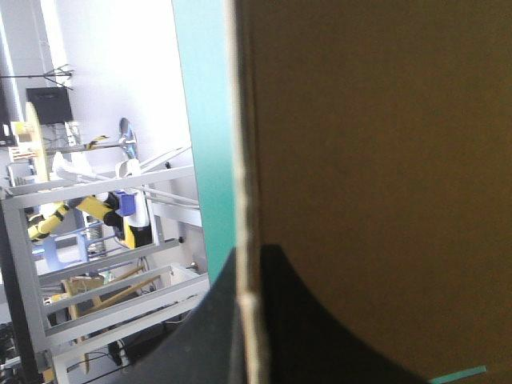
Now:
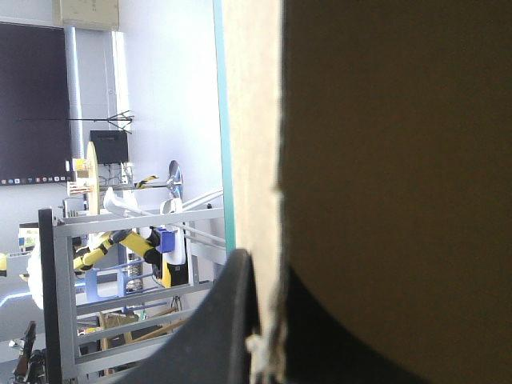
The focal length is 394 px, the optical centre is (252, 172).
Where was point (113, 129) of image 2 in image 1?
[51, 85]
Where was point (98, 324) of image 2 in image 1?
[63, 289]
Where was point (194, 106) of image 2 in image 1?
[141, 58]
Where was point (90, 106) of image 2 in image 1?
[22, 60]
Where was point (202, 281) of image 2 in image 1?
[167, 239]
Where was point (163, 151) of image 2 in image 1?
[111, 108]
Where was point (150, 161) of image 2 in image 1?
[97, 118]
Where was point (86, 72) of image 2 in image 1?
[13, 23]
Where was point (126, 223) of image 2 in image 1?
[81, 190]
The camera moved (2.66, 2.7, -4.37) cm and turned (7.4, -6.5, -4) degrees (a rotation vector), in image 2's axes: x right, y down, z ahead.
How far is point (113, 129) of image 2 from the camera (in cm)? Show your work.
In image 1: (51, 85)
Lens distortion: small
Corrected for the turn = (51, 85) rotated by (-7.4, 6.5, 4) degrees = (112, 129)
Parallax in x = 112 - 113 = -1 px, too small to triangulate
Depth ≈ 540.6 cm
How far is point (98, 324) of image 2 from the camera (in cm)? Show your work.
In image 1: (63, 289)
Lens distortion: small
Corrected for the turn = (63, 289) rotated by (-7.4, 6.5, 4) degrees = (99, 327)
Parallax in y = 327 - 324 = 3 px, too small to triangulate
Depth ≈ 334.4 cm
